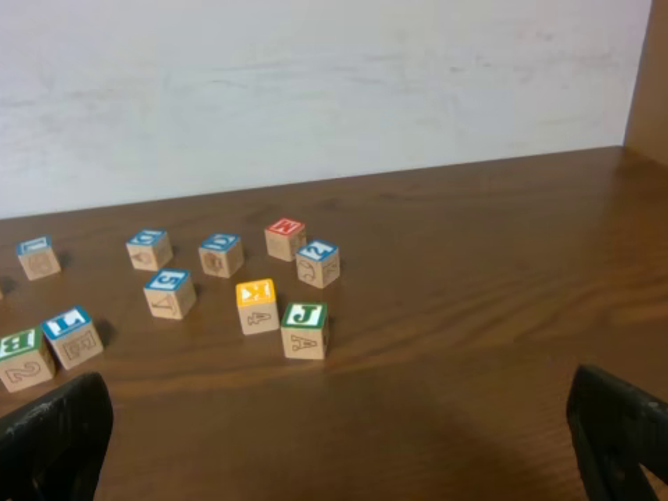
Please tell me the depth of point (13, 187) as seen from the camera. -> 0.559 metres
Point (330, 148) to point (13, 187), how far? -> 0.406 metres
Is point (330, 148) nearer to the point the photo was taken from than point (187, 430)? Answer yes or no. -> no
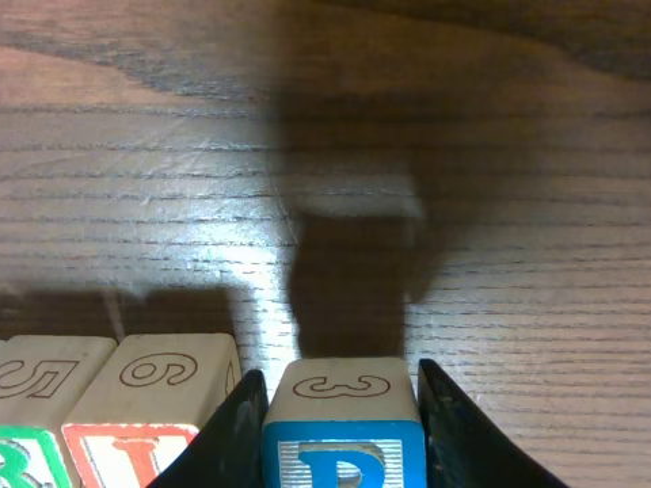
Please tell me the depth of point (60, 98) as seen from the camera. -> 0.092 metres
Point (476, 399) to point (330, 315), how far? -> 0.048 metres
